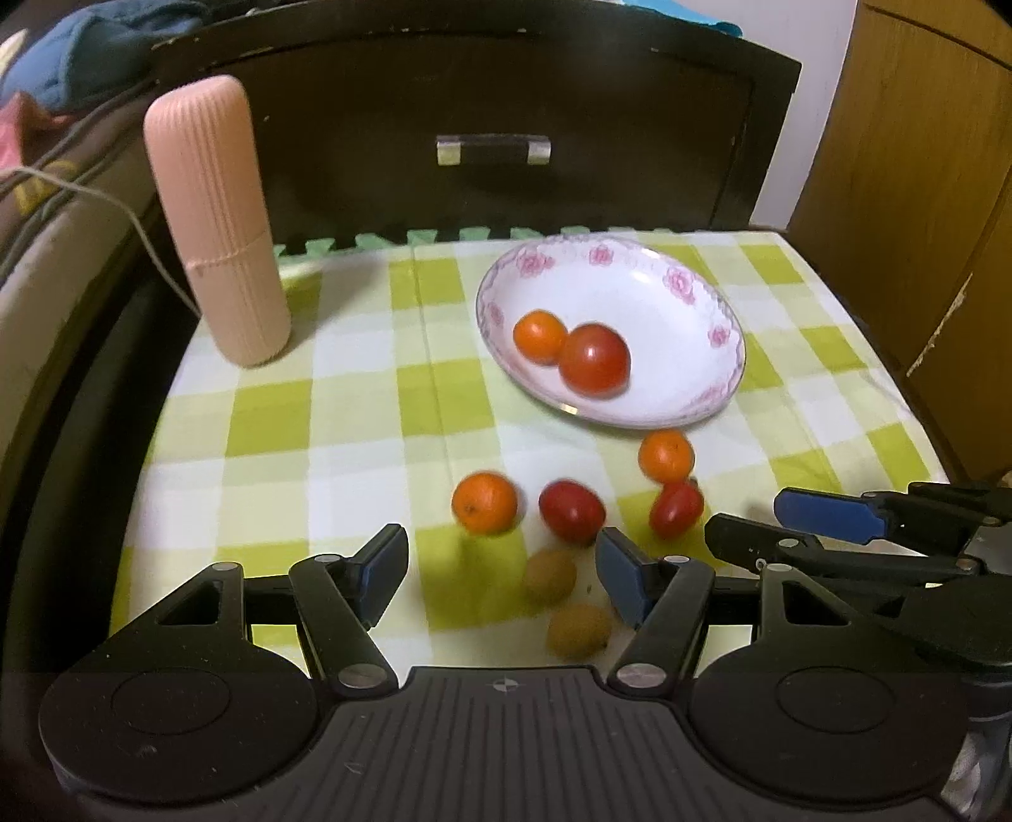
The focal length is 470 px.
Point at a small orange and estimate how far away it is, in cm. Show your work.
Pixel: (539, 337)
Endpoints: (528, 360), (550, 313)
Span in pixels = √((550 - 528)² + (360 - 313)²) = 52 px
Physical span ≈ 3.2 cm
Depth = focal length × physical span / span in pixels = 470 × 3.2 / 52 = 28.9 cm
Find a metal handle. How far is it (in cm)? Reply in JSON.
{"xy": [493, 149], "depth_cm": 32.7}
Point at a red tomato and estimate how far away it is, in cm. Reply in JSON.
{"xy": [595, 360], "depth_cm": 26.4}
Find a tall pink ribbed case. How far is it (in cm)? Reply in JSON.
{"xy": [217, 220], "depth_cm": 19.9}
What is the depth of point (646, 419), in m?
0.268
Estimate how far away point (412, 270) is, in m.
0.360
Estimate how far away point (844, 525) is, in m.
0.154
